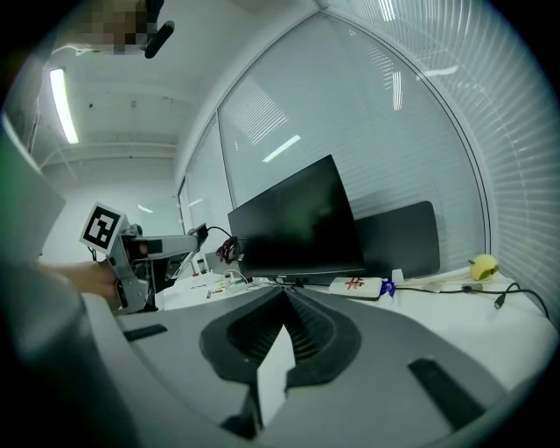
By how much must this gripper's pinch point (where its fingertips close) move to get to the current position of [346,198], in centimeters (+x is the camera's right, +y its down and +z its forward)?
(18.8, -11.8, 23.8)

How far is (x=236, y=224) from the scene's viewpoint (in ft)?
2.205

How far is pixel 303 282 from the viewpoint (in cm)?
57.8

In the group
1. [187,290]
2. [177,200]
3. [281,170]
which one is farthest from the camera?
[177,200]

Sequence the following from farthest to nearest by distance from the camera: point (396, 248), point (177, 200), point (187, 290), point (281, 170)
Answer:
point (177, 200)
point (187, 290)
point (281, 170)
point (396, 248)

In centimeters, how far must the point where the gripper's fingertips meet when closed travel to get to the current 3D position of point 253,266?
55.4

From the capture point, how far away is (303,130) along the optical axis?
1.808 ft

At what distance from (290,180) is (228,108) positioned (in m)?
1.143

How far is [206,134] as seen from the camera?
1.245 m

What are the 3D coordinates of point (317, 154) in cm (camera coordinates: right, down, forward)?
(15.2, -29.2, 52.9)

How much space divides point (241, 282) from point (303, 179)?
72.2 cm

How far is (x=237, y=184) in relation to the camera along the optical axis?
36.21 inches

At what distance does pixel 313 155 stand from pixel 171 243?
584 millimetres

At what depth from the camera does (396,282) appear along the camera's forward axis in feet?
1.093

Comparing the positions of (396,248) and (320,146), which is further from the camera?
(320,146)

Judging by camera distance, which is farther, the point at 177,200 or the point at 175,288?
the point at 177,200

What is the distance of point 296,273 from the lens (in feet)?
1.534

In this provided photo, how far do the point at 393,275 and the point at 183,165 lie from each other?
9.349 feet

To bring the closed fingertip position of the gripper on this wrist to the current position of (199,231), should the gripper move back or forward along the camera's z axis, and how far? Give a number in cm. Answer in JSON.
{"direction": "forward", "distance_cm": 9.3}

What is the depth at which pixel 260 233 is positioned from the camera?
1.853 ft

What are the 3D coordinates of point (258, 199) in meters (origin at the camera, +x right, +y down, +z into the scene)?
(-0.101, -0.096, 0.555)

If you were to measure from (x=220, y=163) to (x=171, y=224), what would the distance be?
226.4 cm

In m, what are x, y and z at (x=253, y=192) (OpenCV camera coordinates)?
(-0.184, -0.181, 0.817)

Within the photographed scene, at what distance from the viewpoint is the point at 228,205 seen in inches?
39.59

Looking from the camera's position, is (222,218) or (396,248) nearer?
(396,248)

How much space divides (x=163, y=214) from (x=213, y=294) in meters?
2.626

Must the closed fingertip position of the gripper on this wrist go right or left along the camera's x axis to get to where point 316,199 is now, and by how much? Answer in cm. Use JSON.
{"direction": "right", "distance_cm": 11.2}
